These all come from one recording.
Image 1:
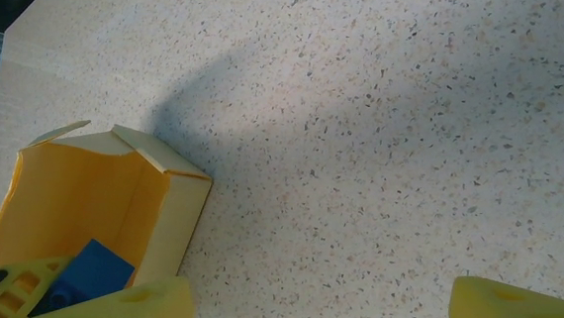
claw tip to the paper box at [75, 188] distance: 25.3 cm
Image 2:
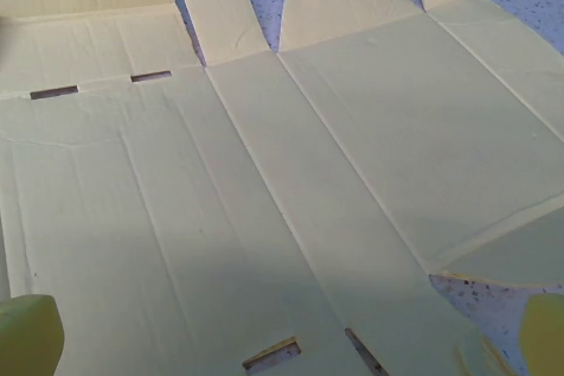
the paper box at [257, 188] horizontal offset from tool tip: Left: 1.2 cm
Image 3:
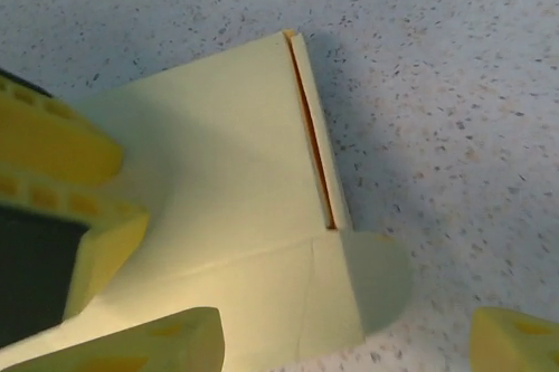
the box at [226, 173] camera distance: 17.8 cm
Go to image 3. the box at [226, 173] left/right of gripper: Left
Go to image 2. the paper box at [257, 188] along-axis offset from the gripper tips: 10.2 cm
